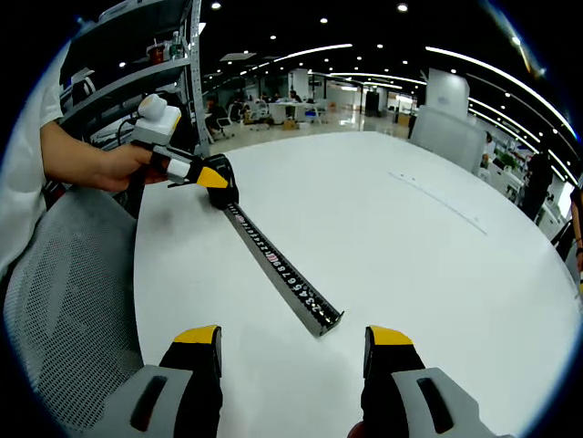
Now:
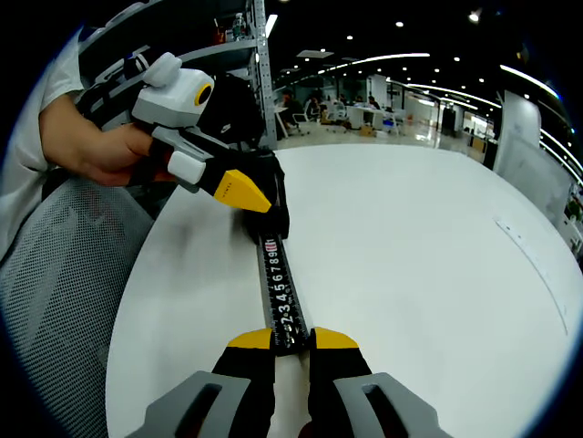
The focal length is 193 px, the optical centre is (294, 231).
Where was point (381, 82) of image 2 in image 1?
[302, 75]
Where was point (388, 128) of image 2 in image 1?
[310, 118]
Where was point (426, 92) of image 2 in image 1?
[349, 79]
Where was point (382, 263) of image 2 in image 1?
[297, 202]
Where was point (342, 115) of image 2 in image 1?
[264, 113]
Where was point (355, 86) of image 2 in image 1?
[277, 82]
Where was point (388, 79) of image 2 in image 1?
[310, 72]
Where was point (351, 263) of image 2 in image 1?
[279, 205]
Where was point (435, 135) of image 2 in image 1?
[359, 118]
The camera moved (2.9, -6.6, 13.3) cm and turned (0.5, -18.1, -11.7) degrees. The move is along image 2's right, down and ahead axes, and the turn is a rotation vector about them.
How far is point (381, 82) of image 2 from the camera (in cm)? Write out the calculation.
Same point in image 1: (302, 75)
Lens distortion: too large to triangulate
Depth by eye ≈ 392.6 cm
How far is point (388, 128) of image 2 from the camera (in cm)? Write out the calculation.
Same point in image 1: (310, 118)
Lens distortion: too large to triangulate
Depth by eye ≈ 380.9 cm
